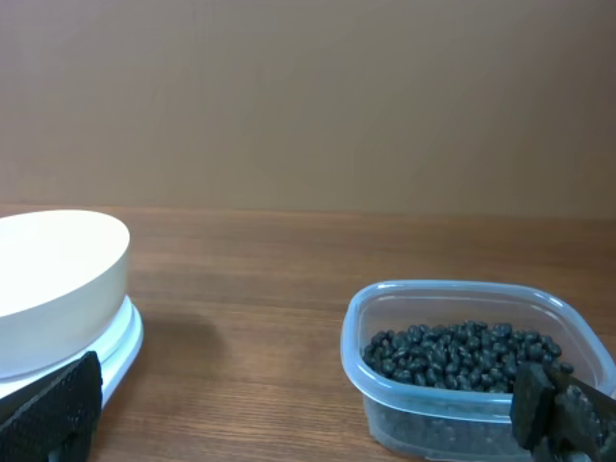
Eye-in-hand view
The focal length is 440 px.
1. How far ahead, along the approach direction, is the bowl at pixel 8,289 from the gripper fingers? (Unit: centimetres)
24.6cm
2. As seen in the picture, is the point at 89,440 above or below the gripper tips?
Below
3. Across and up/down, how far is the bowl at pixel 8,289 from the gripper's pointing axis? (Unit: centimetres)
Left: 26.8cm; down: 13.9cm
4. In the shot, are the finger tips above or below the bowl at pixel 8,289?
Below
